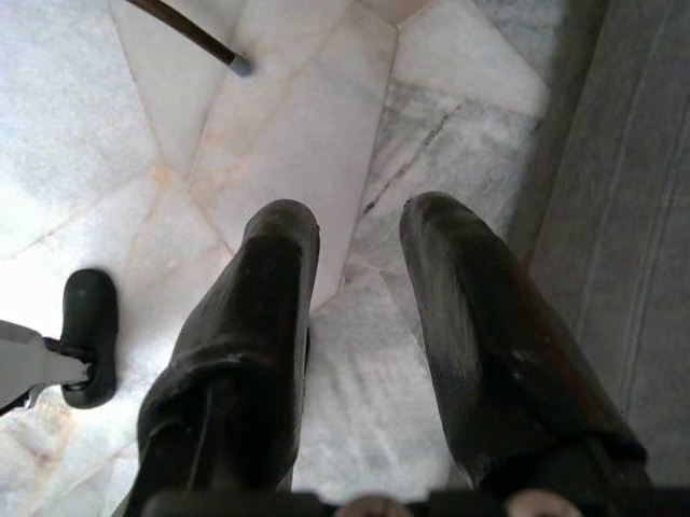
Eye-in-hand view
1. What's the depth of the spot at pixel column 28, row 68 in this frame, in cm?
Roughly 63.0 cm
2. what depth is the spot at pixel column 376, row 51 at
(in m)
Roughly 0.672 m
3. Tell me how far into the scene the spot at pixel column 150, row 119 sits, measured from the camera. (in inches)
Roughly 25.1 in
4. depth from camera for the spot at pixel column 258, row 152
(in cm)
Roughly 64.9 cm
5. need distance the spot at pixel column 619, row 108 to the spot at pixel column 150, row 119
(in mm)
Roughly 585 mm
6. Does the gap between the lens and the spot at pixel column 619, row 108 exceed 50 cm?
Nope
